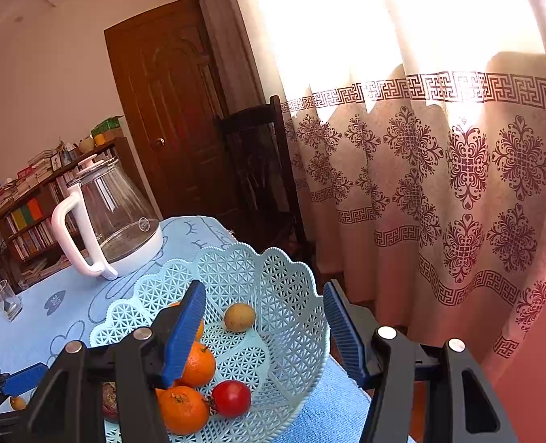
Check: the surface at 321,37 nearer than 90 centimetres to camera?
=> yep
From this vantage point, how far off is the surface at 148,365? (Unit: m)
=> 0.060 metres
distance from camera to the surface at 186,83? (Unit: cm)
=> 164.0 centimetres
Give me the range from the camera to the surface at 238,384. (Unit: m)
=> 0.142 metres
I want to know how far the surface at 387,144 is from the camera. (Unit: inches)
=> 21.4 inches
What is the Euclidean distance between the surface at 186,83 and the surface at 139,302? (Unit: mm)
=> 1904 millimetres
